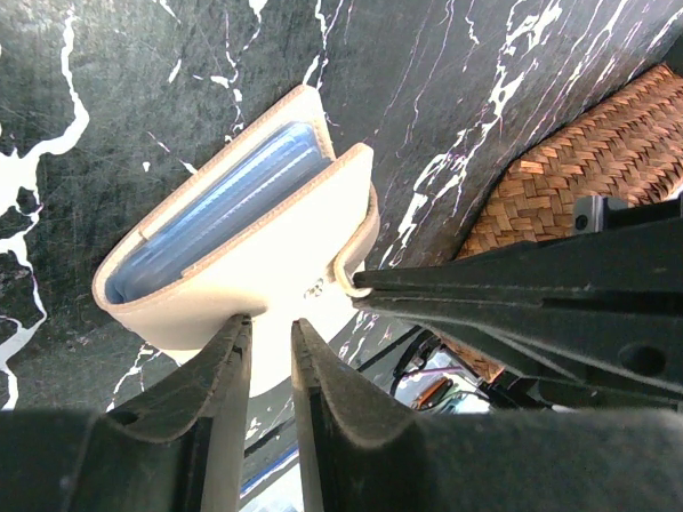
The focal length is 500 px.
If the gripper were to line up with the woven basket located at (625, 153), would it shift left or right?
right
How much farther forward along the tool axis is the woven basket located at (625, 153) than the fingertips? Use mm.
181
